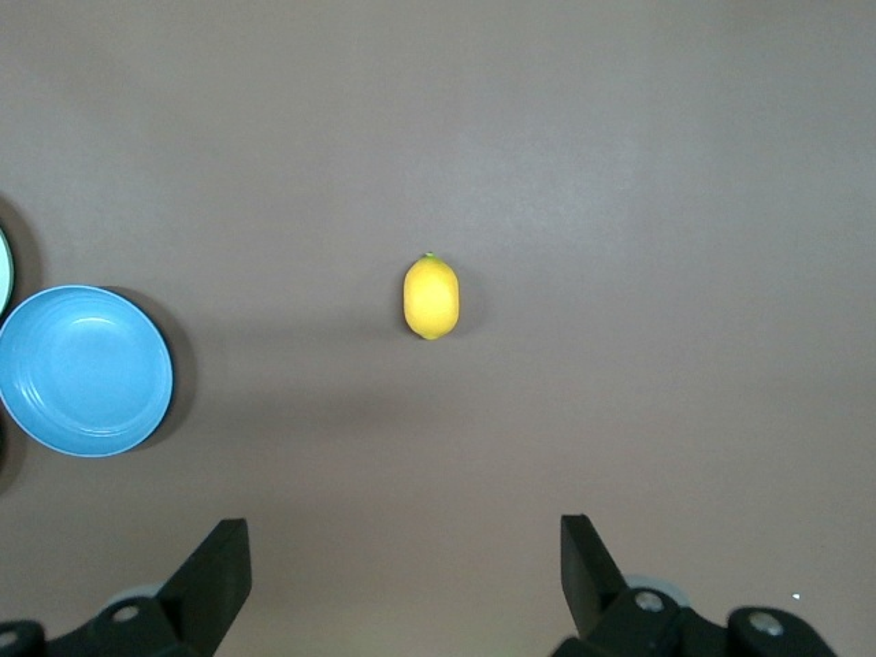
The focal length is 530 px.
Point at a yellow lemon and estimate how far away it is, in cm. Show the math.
Position in the image: (430, 279)
Opposite edges: (431, 253), (431, 338)
Size in pixels = 338 − 253 = 85 px
Actual size ≈ 9.0 cm
Depth = focal length × actual size ÷ size in pixels = 530 × 9.0 ÷ 85 = 56.1 cm
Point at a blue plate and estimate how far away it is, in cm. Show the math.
Position in the image: (86, 372)
Opposite edges: (86, 286), (86, 456)
Size in pixels = 456 − 286 = 170 px
Actual size ≈ 19.7 cm
Depth = focal length × actual size ÷ size in pixels = 530 × 19.7 ÷ 170 = 61.4 cm
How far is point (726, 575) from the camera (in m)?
0.657
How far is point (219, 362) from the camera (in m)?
0.617
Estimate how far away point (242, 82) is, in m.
0.569
